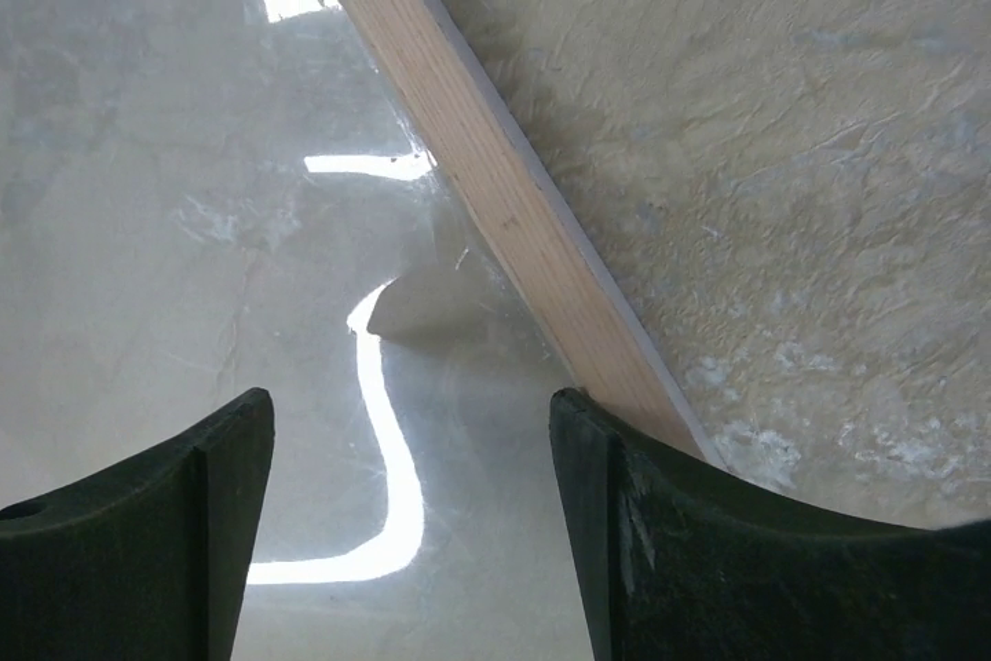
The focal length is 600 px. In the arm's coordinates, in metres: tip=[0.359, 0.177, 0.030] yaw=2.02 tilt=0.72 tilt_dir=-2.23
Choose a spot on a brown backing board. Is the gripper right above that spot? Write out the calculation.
Brown backing board: pixel (465, 124)
Where the gripper would land: (438, 378)
Offset right in the image ≈ 0.012 m
Offset up in the image ≈ 0.065 m
Image right, in the arm's axes = (cos(yaw), sin(yaw)) = (cos(2.02), sin(2.02)) = (-0.434, 0.901)
Image up, in the arm's axes = (-sin(yaw), cos(yaw)) = (-0.901, -0.434)
Move = offset right · image right + offset up · image up = 0.012 · (-0.434, 0.901) + 0.065 · (-0.901, -0.434) = (-0.064, -0.017) m
Goal = tip + move = (0.359, 0.177) + (-0.064, -0.017) = (0.295, 0.160) m
Length of the move = √((-0.064)² + (-0.017)²) = 0.066 m
Lined up (within 0.02 m)? 0.066 ≥ 0.02, so no
